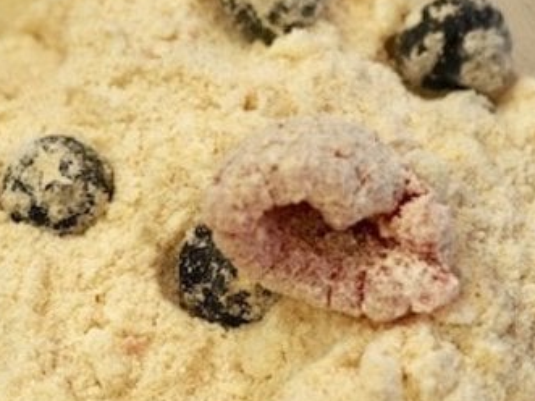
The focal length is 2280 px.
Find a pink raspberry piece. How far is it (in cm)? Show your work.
Pixel: (332, 220)
Endpoints: (223, 164), (458, 283)
Size in pixels = sqrt((458 - 223)^2 + (283 - 164)^2) = 263 px
Actual size ≈ 2.5 cm
Depth = focal length * actual size / size in pixels = 2280 * 2.5 / 263 = 21.7 cm
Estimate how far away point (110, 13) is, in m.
0.249
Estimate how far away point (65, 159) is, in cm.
22.8
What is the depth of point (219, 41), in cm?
24.6
